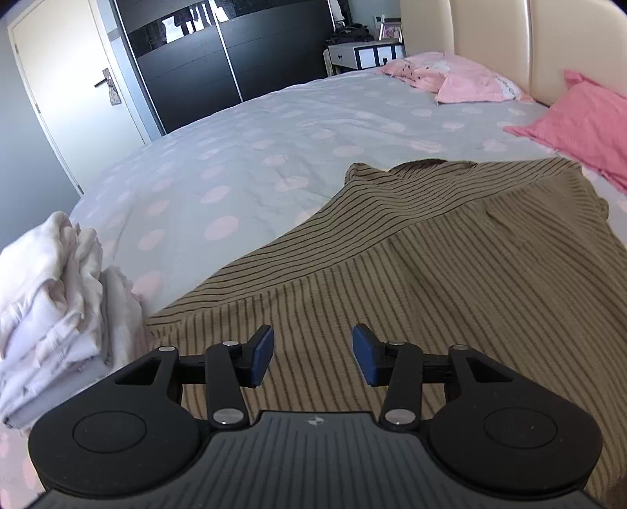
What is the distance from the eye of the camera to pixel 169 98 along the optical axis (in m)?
1.837

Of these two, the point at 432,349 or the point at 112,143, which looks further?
the point at 112,143

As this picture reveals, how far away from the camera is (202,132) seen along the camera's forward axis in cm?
106.7

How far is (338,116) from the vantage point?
0.851 m

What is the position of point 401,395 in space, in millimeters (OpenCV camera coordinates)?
(23, 35, 68)

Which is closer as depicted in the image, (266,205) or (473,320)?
(473,320)

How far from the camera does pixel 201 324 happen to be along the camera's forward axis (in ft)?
1.126

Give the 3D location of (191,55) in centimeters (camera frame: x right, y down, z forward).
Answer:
(-93.4, -156.6, 167.1)

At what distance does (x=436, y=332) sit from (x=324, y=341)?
125 millimetres

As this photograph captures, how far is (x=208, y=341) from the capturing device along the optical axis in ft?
1.085

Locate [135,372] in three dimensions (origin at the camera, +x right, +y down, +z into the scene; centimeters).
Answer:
(-5.6, 3.5, 7.5)

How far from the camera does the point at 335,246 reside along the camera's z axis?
416 millimetres

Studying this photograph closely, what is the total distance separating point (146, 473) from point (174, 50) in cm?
248.3

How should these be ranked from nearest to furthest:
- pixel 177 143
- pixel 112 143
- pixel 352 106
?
pixel 352 106 < pixel 177 143 < pixel 112 143

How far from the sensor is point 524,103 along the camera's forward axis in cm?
76.4

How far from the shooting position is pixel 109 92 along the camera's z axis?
154.7cm

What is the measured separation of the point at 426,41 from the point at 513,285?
154.7cm

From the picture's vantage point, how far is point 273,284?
389mm

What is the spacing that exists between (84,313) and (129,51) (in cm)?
234.6

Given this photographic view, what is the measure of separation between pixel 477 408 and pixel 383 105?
3.288ft

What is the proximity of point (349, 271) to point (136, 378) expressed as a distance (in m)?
0.322

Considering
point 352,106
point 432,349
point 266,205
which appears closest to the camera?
point 432,349

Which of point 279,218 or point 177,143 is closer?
point 279,218
